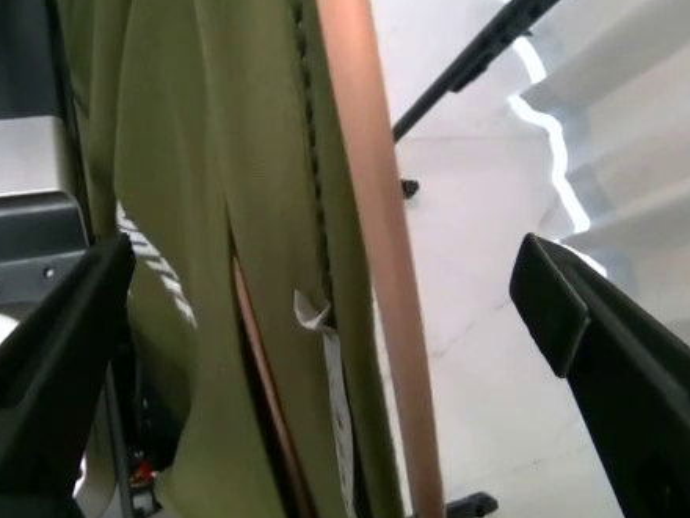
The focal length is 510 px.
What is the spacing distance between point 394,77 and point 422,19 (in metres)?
0.224

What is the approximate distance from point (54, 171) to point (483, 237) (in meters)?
1.147

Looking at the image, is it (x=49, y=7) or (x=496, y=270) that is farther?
(x=496, y=270)

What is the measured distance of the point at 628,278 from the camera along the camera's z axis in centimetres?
131.3

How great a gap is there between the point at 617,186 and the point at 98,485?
134.9 cm

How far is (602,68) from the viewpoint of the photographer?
1.287 metres

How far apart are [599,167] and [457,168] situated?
0.352 meters

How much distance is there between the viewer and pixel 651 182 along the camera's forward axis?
1.235 meters

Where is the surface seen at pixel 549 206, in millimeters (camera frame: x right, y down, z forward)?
(534, -139, 1403)

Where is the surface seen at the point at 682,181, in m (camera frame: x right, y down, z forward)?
(0.720, -0.167, 1.169)

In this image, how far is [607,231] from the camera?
1.301m

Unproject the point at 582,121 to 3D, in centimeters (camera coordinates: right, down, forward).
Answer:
(61.4, -35.9, 139.6)

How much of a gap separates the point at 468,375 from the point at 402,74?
77.5 cm

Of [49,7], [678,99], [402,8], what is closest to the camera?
[49,7]

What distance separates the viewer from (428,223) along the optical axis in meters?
1.263

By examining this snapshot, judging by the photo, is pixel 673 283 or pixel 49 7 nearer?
pixel 49 7

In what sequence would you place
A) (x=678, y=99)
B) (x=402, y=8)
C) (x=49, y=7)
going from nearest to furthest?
(x=49, y=7) < (x=678, y=99) < (x=402, y=8)

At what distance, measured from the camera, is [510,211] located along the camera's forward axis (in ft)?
4.455

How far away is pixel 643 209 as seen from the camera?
4.037 ft

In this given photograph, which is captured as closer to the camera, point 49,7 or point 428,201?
point 49,7

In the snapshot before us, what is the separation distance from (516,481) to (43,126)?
1.199m

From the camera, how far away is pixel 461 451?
1144 mm

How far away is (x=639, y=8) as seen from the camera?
117.5 centimetres
